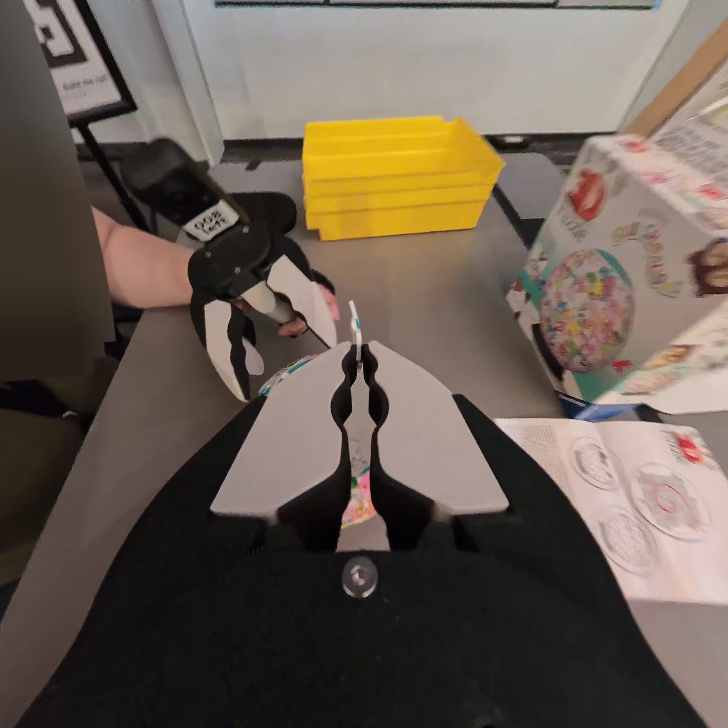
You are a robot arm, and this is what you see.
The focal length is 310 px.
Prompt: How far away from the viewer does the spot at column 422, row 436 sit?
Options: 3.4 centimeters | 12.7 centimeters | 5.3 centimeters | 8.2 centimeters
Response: 8.2 centimeters

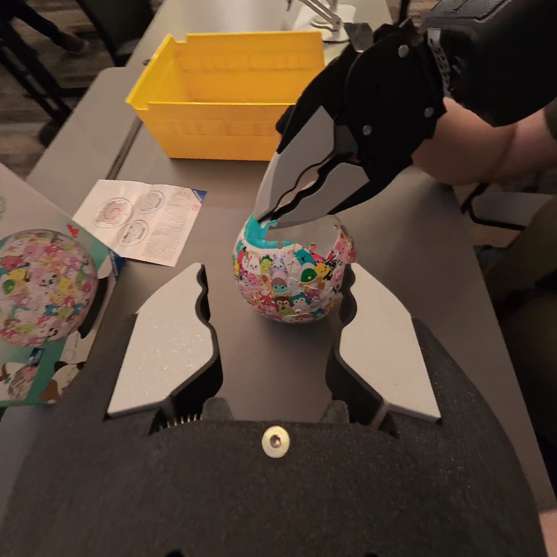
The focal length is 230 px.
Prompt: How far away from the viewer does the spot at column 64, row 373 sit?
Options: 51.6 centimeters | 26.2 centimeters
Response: 26.2 centimeters

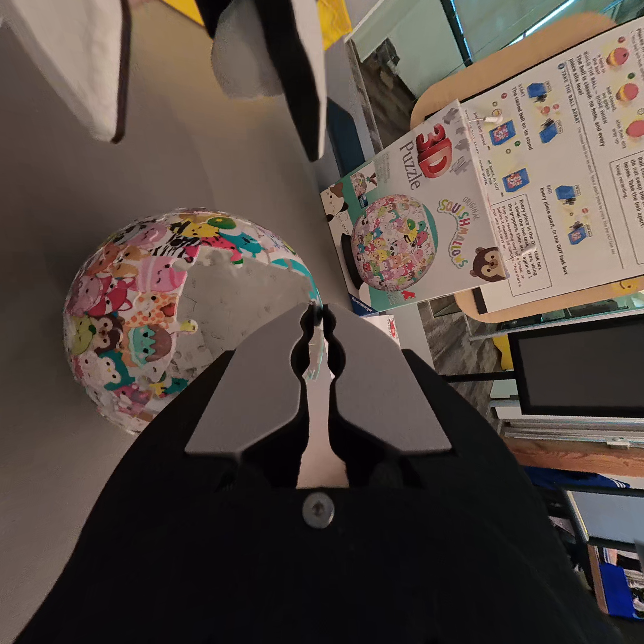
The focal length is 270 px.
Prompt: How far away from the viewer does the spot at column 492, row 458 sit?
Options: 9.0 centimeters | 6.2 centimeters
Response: 6.2 centimeters

